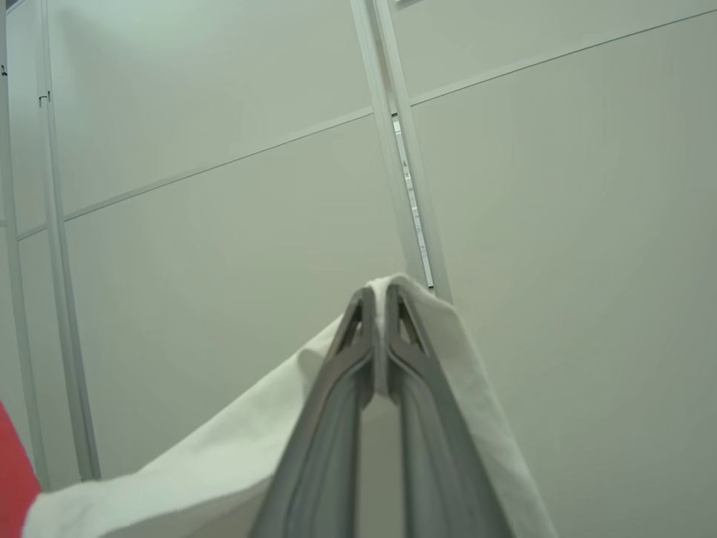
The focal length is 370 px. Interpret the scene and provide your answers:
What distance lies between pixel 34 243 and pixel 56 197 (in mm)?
152

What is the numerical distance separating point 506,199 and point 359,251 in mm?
326

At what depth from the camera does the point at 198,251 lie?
3.065ft

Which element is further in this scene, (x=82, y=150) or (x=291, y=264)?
(x=82, y=150)

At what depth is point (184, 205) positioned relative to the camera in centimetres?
95.1

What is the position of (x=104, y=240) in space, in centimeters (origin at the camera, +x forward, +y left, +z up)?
(102.5, 70.3, 8.0)

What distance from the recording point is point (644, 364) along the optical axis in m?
0.66

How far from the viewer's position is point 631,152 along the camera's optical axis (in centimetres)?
67.7

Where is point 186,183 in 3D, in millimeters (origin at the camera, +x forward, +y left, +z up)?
(952, 441, 220)

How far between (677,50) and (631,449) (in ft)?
2.50

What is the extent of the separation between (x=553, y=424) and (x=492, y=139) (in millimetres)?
583

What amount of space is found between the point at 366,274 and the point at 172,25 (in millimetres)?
877

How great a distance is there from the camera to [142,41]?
101.9cm

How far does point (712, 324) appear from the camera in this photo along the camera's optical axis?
62.9 cm

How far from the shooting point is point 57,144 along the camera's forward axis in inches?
43.24

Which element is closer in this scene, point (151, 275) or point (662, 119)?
point (662, 119)

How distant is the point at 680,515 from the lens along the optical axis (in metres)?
0.62

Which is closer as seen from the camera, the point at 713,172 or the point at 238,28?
the point at 713,172

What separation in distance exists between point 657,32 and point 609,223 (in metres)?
0.39

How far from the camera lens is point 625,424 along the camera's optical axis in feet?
2.17

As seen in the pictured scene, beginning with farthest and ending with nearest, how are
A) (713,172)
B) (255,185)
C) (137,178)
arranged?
(137,178) > (255,185) > (713,172)

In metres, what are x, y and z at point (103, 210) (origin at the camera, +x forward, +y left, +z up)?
(1.031, 0.710, 0.164)

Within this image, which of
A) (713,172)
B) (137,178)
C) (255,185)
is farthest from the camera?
(137,178)
